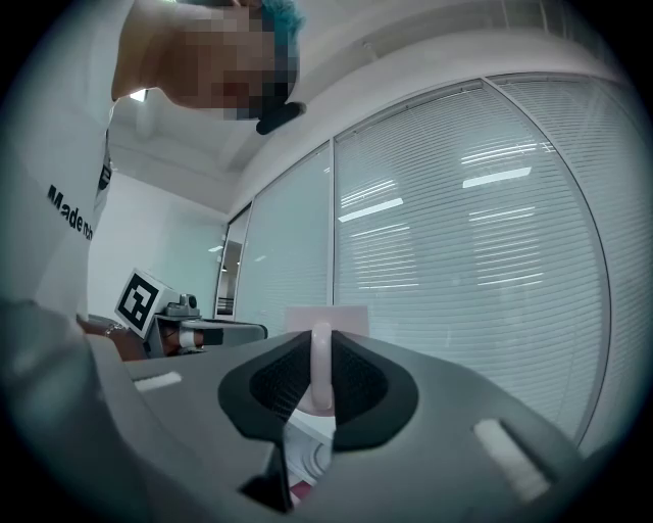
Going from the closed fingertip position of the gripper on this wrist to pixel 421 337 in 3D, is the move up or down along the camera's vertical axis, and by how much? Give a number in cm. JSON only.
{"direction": "down", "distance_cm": 20.7}

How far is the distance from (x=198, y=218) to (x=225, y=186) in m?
0.819

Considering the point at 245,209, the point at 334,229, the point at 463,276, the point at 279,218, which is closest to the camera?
the point at 463,276

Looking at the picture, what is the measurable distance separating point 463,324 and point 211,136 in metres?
3.452

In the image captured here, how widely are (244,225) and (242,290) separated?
1069 mm

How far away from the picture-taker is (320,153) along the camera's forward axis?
3.406 feet

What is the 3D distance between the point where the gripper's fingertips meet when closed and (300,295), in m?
0.740

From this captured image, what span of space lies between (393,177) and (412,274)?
0.456m

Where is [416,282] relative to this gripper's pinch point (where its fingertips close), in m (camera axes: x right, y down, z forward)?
(0.322, 0.027, 0.385)

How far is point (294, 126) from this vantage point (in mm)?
1545

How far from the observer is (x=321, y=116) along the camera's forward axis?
1.190 m

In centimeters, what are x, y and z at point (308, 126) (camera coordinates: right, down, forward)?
(-18.7, -138.0, 129.5)

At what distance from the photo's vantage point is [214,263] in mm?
2060

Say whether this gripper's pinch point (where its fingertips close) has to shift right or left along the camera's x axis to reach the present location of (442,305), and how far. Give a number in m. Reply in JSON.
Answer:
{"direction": "right", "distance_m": 0.382}

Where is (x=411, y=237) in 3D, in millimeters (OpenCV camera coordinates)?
(321, -84, 537)

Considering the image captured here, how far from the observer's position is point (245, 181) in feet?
7.057

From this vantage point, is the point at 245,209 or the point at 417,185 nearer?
the point at 417,185

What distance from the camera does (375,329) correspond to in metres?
0.537

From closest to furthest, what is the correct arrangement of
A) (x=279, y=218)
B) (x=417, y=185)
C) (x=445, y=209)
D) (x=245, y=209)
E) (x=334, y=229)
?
(x=445, y=209) < (x=417, y=185) < (x=334, y=229) < (x=279, y=218) < (x=245, y=209)

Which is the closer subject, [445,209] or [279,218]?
[445,209]

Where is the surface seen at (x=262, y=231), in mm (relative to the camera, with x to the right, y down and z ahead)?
(-570, -252, 1304)

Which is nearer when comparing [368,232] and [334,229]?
[368,232]

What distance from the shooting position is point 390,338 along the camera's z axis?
497 millimetres

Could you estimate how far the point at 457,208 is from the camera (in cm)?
44.3

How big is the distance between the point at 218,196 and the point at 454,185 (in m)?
3.063

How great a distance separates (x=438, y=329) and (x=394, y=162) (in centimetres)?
73.8

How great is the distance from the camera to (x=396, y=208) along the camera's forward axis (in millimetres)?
600
